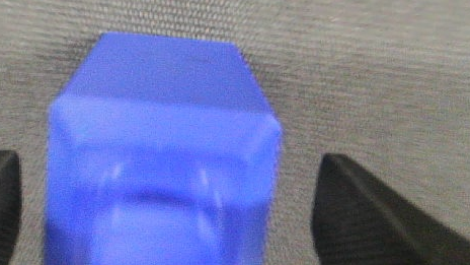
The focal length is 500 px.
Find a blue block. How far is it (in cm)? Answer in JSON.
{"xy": [165, 130], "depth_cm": 9.7}
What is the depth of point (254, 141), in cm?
9.8
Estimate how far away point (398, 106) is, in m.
0.172
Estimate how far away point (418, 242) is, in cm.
8.0
